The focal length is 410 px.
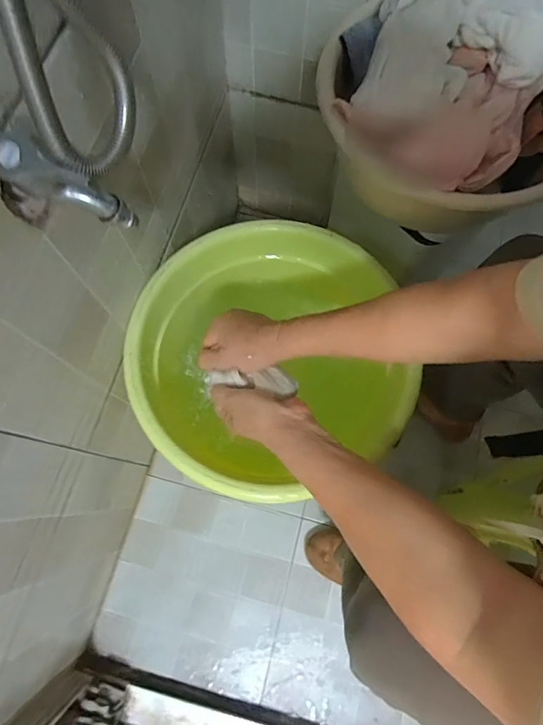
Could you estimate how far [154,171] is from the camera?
1.627ft

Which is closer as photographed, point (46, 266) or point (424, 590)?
point (424, 590)

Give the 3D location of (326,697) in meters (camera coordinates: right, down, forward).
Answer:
(0.089, 0.543, 0.671)

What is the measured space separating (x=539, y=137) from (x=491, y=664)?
0.488m

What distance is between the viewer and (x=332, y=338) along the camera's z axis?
0.414 m

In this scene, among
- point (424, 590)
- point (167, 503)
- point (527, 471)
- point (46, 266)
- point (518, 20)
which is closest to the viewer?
point (424, 590)

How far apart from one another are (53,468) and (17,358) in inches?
5.99

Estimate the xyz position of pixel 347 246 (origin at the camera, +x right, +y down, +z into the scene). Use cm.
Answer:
(10.2, -15.7, 56.1)

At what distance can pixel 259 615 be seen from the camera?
709 millimetres

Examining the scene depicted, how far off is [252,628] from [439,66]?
2.705 ft

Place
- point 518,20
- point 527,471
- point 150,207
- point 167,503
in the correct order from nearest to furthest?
point 518,20 → point 150,207 → point 527,471 → point 167,503

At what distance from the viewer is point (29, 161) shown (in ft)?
0.848

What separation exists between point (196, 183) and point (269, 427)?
1.418 feet

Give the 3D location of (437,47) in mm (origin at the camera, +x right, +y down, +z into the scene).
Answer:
(168, -319, 419)

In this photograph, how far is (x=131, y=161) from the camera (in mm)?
449

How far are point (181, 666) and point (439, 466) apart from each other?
21.85 inches

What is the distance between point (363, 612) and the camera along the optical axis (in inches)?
14.19

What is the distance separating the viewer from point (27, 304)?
0.331 m

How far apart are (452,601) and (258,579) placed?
1.682 ft

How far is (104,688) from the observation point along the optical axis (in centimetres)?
62.5

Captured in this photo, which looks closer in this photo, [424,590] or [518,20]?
[424,590]

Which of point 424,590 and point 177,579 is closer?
point 424,590

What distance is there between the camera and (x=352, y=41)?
485 mm
